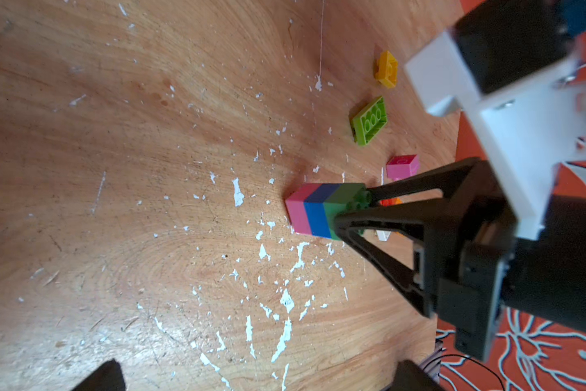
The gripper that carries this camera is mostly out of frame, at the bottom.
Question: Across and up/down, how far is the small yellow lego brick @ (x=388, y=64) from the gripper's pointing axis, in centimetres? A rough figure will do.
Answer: You'd move 16 cm right and 9 cm up.

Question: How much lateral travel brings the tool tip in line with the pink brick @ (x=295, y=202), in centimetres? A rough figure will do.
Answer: Approximately 3 cm right.

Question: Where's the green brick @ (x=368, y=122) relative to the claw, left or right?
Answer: Hmm, right.

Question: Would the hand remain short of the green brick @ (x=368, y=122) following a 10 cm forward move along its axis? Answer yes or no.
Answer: yes

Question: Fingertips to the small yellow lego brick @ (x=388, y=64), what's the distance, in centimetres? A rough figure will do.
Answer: 37 cm in a straight line.

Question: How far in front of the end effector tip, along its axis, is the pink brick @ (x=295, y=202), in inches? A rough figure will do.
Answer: 6 in or so.

